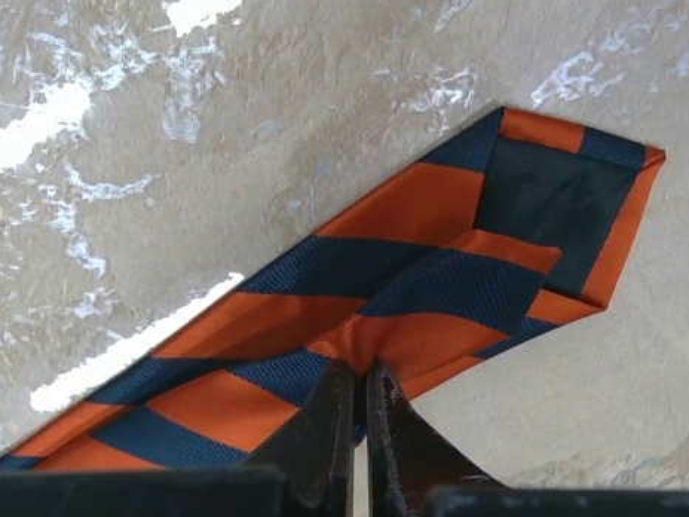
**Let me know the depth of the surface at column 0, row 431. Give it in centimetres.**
Somewhere near 19.3 centimetres.

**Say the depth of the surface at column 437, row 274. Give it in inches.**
Around 6.4 inches.

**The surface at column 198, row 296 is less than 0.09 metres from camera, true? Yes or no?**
No.

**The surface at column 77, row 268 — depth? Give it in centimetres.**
Somewhere near 17.1 centimetres.

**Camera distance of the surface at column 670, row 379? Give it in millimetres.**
It's 190 millimetres away.

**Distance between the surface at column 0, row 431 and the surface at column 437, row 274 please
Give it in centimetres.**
Best guess: 15.3 centimetres.

